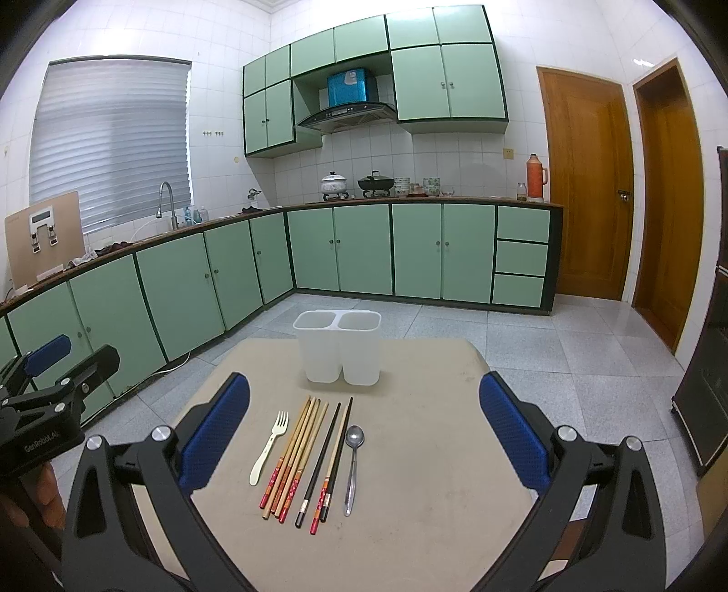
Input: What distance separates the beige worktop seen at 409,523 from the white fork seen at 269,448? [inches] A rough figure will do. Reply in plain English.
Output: Looks like 9in.
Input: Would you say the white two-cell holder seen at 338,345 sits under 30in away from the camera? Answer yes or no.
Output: yes
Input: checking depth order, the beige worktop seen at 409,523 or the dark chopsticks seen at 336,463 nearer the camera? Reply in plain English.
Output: The beige worktop is closest.
